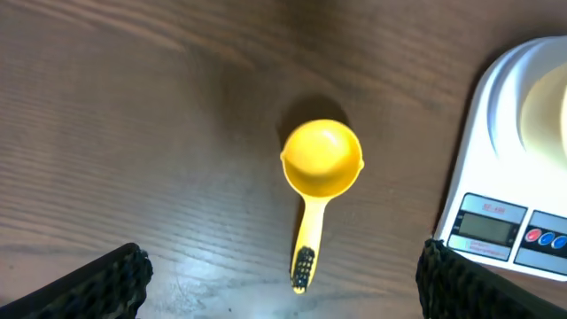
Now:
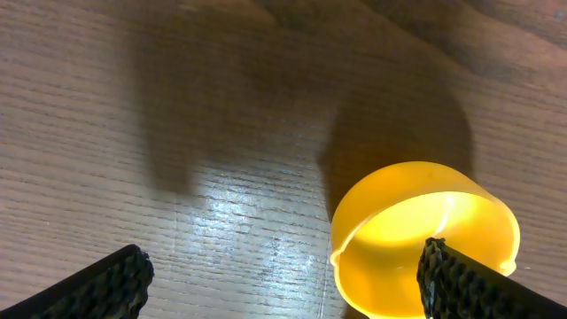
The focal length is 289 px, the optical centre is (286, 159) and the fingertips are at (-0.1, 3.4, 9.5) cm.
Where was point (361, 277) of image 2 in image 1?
[300, 183]
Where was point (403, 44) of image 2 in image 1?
[312, 78]
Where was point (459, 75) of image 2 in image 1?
[337, 91]
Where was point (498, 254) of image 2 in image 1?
[357, 160]
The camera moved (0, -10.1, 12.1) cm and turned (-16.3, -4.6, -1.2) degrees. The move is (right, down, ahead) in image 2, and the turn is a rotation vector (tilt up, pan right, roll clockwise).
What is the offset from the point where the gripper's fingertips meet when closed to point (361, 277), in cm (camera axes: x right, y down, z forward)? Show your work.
Same point in image 1: (300, 183)
Lens distortion: small
With the camera's turn undone = (300, 183) rotated by (16.3, 4.6, 1.2) degrees = (324, 100)
Parallax in y = 100 - 277 = -177 px
Pixels from centre = 100 - 159 = -59 px
Depth = (focal length * move down - pixels from centre * move ahead) / parallax = (289 * (-10.1) - (-59) * 12.1) / (-177) = (-2918.9 - (-713.9)) / (-177) = -2205 / (-177) = 12.5 cm
Right of the camera = (x - centre x) * depth / focal length = (361 - 286) * 12.5 / 289 = 3.2 cm
Down from the camera = (y - centre y) * depth / focal length = (277 - 159) * 12.5 / 289 = 5.1 cm
From the fingertips = (right, down, depth) - fingertips = (3.2, 5.1, 12.5) - (-0.1, 3.4, 9.5) = (3.3, 1.7, 3.0) cm
Would closing now pinch that exact spot? no
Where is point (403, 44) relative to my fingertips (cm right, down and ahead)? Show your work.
Same point in image 1: (312, 78)
Lens distortion: small
With the camera's turn undone = (312, 78) rotated by (16.3, 4.6, 1.2) degrees = (344, -22)
Parallax in y = -22 - 44 = -66 px
Pixels from centre = -22 - 159 = -181 px
Depth = (focal length * move down - pixels from centre * move ahead) / parallax = (289 * (-10.1) - (-181) * 12.1) / (-66) = (-2918.9 - (-2190.1)) / (-66) = -728.8 / (-66) = 11.0 cm
Right of the camera = (x - centre x) * depth / focal length = (403 - 286) * 11.0 / 289 = 4.5 cm
Down from the camera = (y - centre y) * depth / focal length = (44 - 159) * 11.0 / 289 = -4.4 cm
From the fingertips = (right, down, depth) - fingertips = (4.5, -4.4, 11.0) - (-0.1, 3.4, 9.5) = (4.6, -7.8, 1.5) cm
Would closing now pinch that exact spot? no
